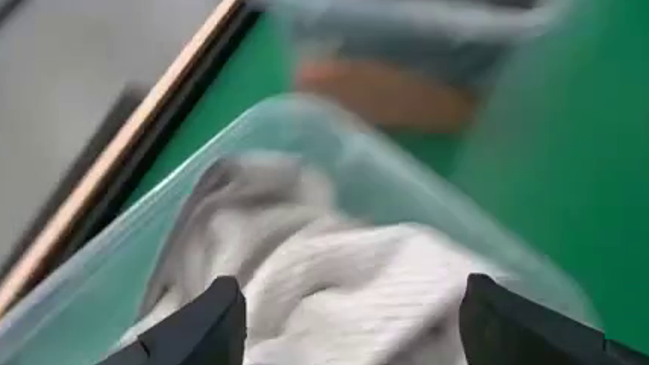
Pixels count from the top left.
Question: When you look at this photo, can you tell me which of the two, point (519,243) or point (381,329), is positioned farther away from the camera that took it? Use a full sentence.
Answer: Comparing point (381,329) and point (519,243), the more distant object is point (519,243).

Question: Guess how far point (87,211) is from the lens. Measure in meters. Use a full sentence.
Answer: The distance from the camera to point (87,211) is 0.379 m.

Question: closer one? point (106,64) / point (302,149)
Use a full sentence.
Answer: Weighing point (106,64) against point (302,149) for camera distance, the nearer is point (302,149).

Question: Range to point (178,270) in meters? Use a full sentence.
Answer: Judging by eye, point (178,270) is 0.241 m from the camera.

